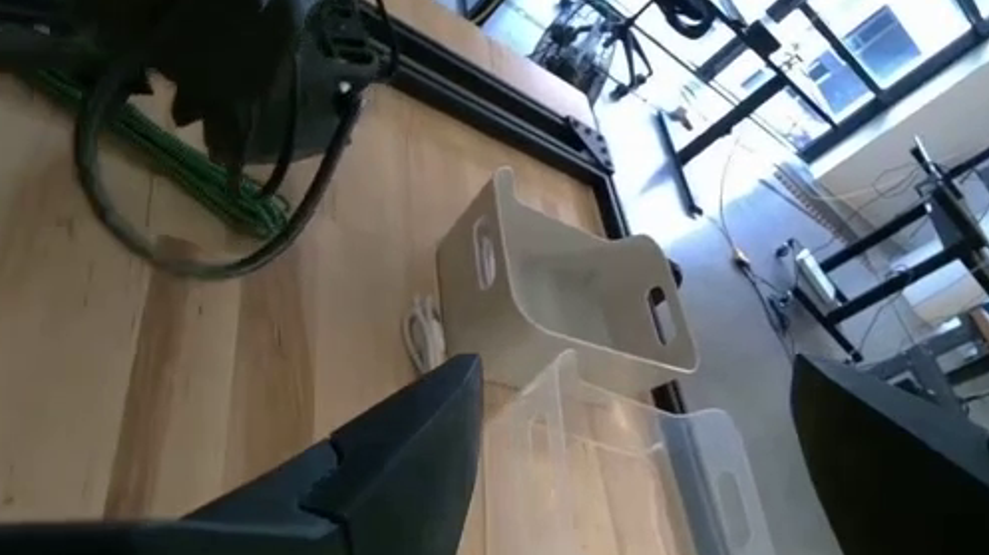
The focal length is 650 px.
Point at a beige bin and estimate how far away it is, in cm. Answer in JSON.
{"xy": [546, 287], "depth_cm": 56.4}
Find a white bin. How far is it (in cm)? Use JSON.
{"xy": [625, 518], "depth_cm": 48.1}
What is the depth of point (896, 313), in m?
3.604
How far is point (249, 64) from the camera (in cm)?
21.0
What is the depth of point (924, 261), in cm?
317.9
